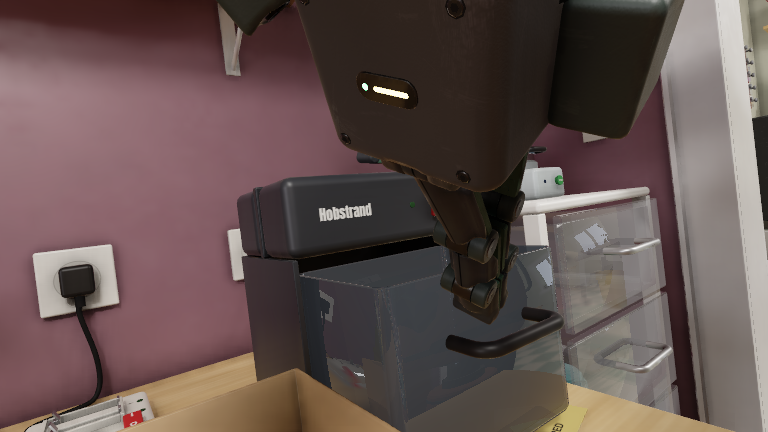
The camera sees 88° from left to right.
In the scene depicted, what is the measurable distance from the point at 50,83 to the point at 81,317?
314 mm

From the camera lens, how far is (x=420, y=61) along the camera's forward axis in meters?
0.087

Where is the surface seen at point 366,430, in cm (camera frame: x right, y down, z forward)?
(-0.9, 11.0, 20.4)

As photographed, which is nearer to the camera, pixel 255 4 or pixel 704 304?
pixel 255 4

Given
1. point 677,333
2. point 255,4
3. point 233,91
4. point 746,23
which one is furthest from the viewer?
point 746,23

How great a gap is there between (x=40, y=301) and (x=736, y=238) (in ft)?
3.317

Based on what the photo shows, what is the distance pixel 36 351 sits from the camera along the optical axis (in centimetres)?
50.5

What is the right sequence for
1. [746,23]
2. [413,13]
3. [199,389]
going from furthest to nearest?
[746,23], [199,389], [413,13]

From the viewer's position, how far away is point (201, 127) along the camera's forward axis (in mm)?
637

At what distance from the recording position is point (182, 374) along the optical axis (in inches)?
22.82

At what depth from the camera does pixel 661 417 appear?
13.21 inches

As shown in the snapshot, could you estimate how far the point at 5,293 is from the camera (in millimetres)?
491

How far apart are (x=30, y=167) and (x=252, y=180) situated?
28.6 centimetres

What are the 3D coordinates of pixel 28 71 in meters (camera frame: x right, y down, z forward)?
(-0.464, -0.189, 0.517)

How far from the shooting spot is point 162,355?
1.921 feet

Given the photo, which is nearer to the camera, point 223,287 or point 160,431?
point 160,431

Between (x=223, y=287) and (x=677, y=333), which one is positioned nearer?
(x=223, y=287)

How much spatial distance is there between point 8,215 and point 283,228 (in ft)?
1.385

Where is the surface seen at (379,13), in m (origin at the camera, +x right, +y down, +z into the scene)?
(-0.001, -0.044, 0.085)

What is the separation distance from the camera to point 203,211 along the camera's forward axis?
63.1cm

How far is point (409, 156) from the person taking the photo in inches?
4.40

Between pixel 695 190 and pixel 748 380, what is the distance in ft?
1.037

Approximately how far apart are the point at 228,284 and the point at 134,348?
0.152 metres
